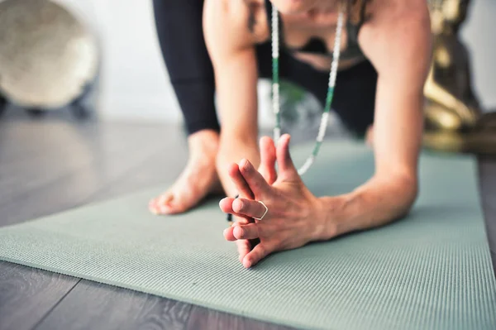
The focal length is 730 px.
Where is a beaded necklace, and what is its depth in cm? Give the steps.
Position in the image: (277, 87)
Endpoints: (274, 6), (305, 171)
Size in the image = √((305 − 274)² + (171 − 6)²) = 168 px
True size ≈ 33.0 cm
Depth = focal length × true size ÷ size in the image = 730 × 33.0 ÷ 168 = 143.4 cm
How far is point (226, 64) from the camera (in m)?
1.361
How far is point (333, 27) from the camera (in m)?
1.336
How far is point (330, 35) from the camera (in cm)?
136.1
